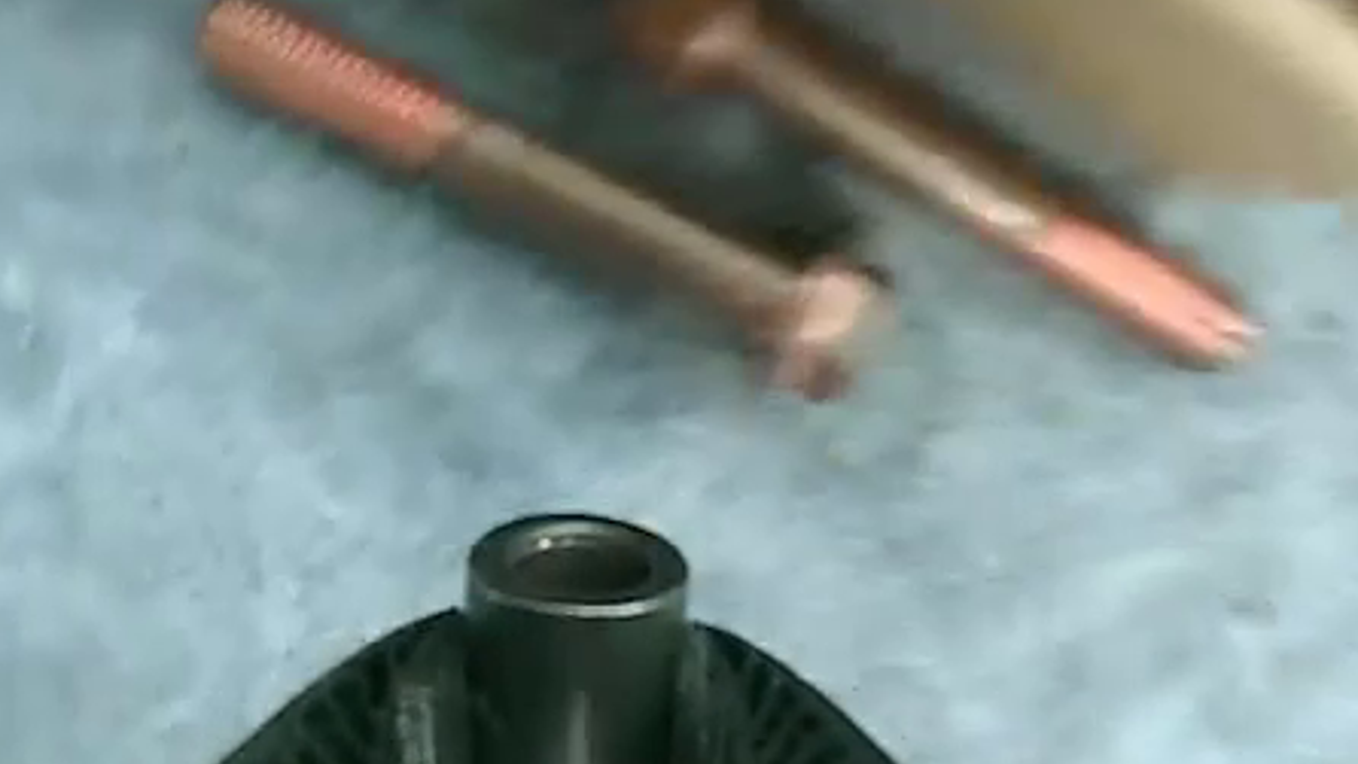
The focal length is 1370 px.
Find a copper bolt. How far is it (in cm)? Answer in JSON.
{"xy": [808, 321], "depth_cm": 13.3}
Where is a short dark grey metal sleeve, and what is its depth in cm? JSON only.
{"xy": [580, 625], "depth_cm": 10.9}
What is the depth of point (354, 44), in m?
0.137
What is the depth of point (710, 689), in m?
0.118
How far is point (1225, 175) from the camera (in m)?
0.127
